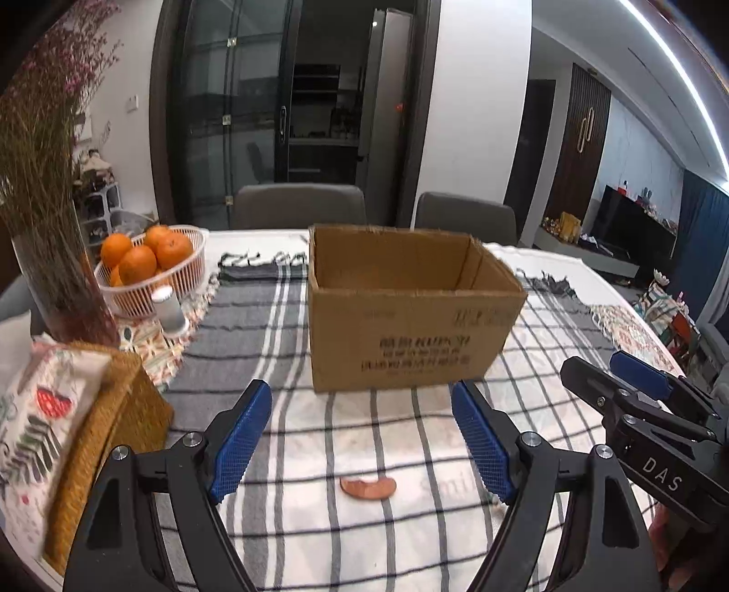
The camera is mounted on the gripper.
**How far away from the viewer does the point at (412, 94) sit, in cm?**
~117.9cm

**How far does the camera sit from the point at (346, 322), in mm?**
~255mm

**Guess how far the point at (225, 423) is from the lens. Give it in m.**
~0.082m

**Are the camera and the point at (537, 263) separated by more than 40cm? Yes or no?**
Yes

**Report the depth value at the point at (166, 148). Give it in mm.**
~1159mm

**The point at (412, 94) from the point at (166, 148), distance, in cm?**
~144.9cm

